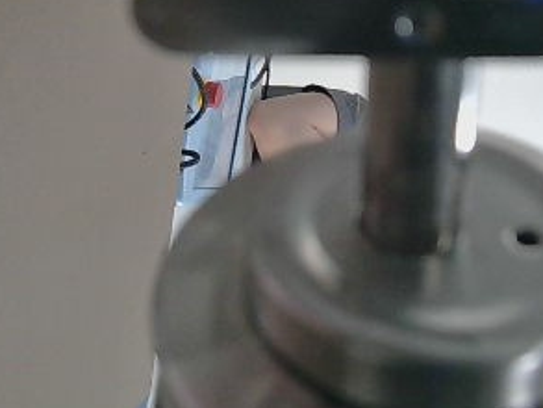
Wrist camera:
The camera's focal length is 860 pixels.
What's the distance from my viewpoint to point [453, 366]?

4.5 inches

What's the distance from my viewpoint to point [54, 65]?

16.7 inches

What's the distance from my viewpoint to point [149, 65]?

21.8 inches

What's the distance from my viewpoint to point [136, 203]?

23.0 inches

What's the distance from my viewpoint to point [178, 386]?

5.1 inches

